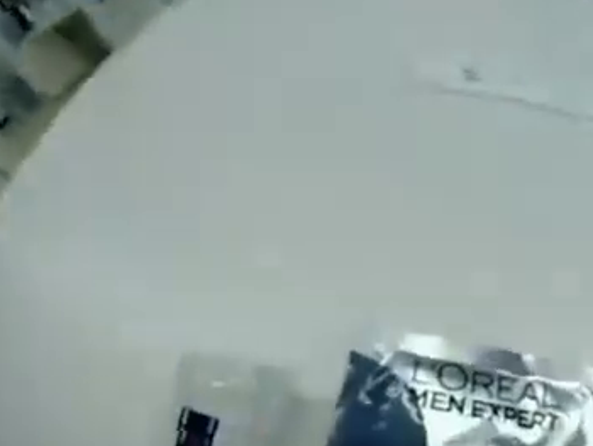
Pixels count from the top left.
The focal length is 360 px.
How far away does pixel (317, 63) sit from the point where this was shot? 28.4 centimetres.
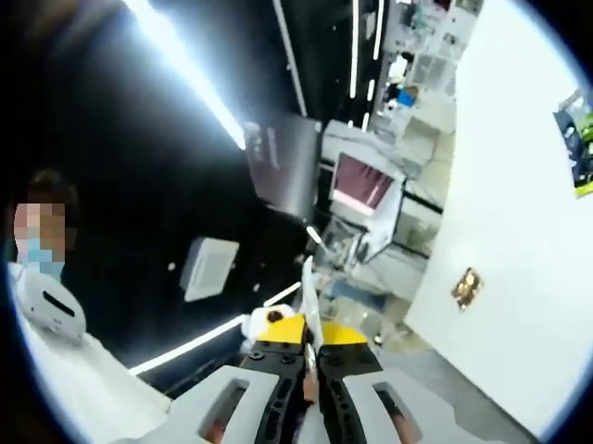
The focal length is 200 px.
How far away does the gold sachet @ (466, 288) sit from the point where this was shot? 24.4 centimetres.
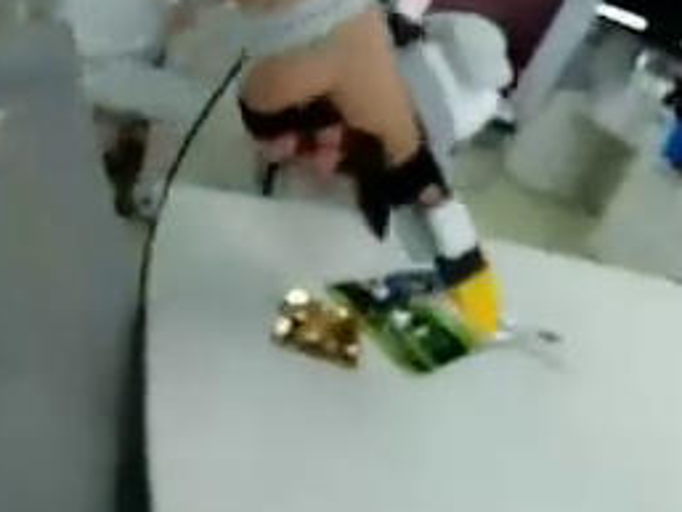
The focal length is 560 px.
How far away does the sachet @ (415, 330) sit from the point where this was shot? 43.9 centimetres.
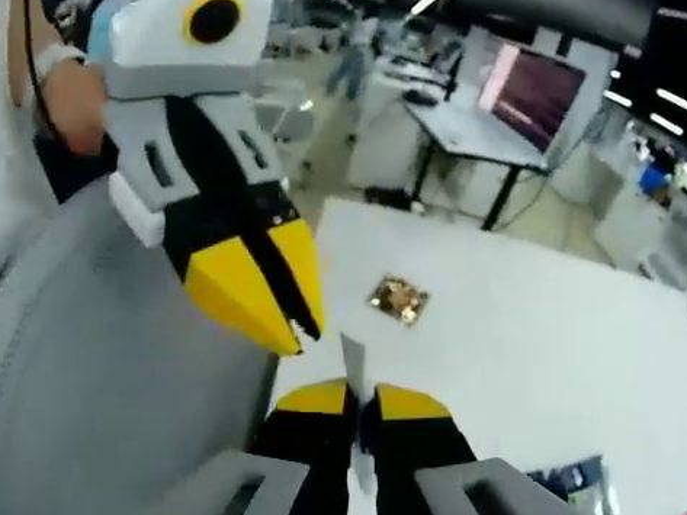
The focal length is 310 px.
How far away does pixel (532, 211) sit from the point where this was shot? 238.5 centimetres.
